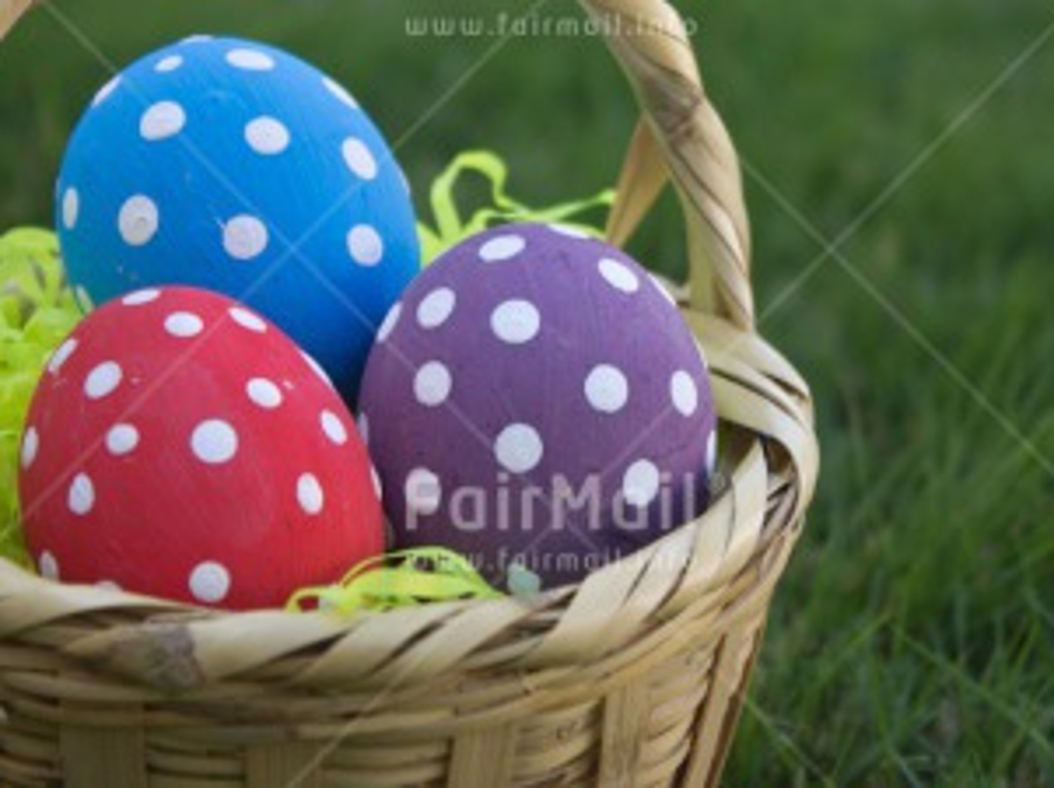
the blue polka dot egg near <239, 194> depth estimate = 41.2cm
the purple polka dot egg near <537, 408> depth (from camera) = 38.6cm
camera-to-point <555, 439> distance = 38.6cm
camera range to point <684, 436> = 39.3cm
